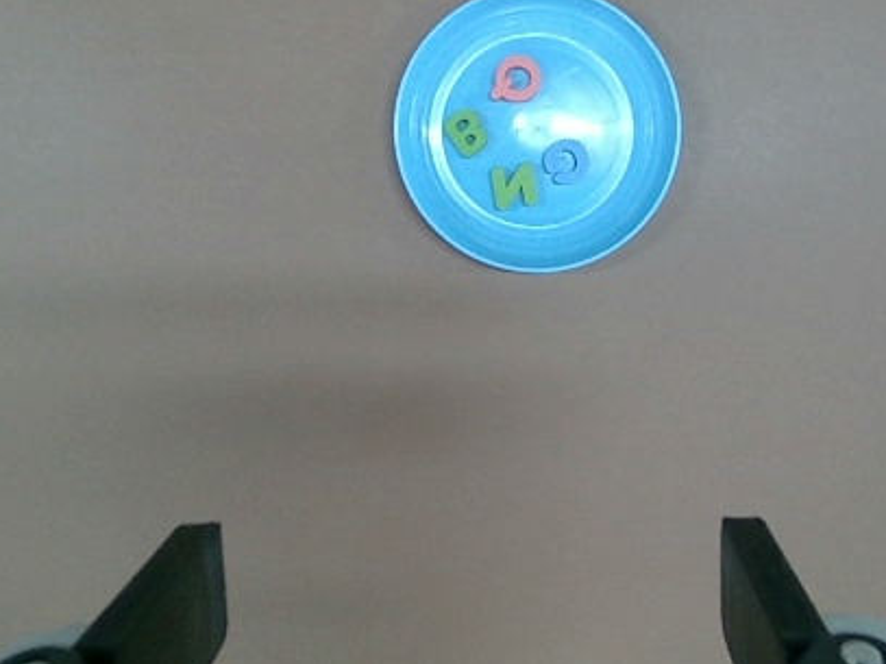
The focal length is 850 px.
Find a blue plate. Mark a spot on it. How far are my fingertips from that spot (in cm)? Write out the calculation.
Where the fingertips would meet: pixel (472, 534), depth ≈ 16.4 cm
Blue plate: pixel (538, 116), depth ≈ 59.8 cm
Forward = object depth - fingertip depth = 59.8 - 16.4 = 43.4 cm
Right of the fingertips ≈ 1.9 cm
Down from the fingertips ≈ -13.8 cm
Total distance = √(forward² + right² + down²) = √(43.4² + 1.9² + (-13.8)²) = 45.6 cm
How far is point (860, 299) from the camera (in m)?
0.608
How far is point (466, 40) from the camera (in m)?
0.589
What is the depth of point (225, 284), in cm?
61.1
